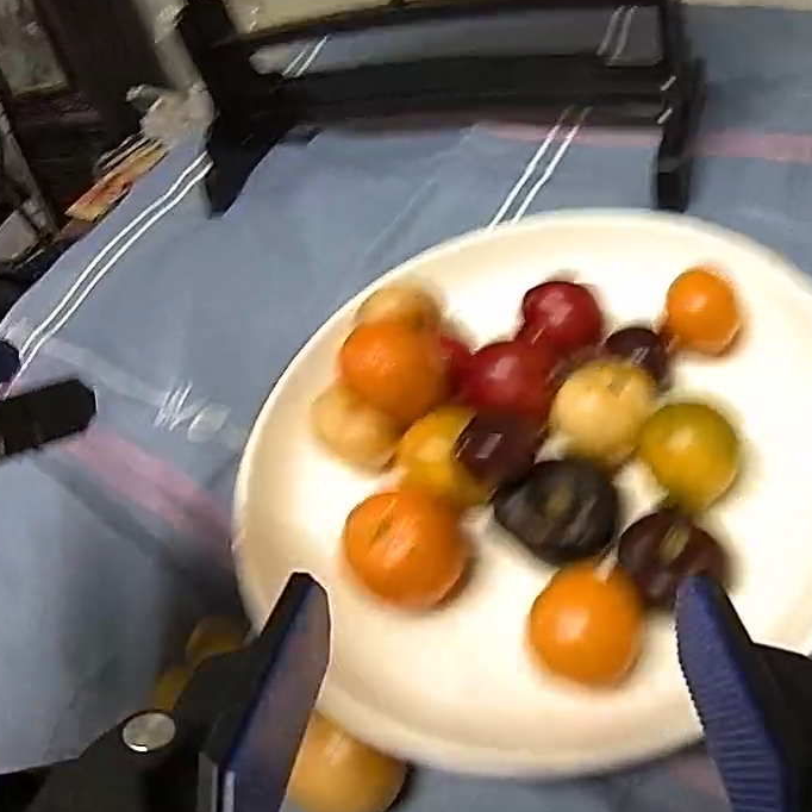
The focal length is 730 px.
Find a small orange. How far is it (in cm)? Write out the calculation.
Position in the image: (407, 550)
Opposite edges: (361, 502), (450, 591)
Size in the image = √((450 − 361)² + (591 − 502)²) = 126 px
Physical size ≈ 4.5 cm
Distance from the camera = focal length × physical size / size in the image = 730 × 4.5 / 126 = 26.1 cm
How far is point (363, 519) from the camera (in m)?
0.254
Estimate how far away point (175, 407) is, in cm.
37.6
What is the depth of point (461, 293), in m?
0.358
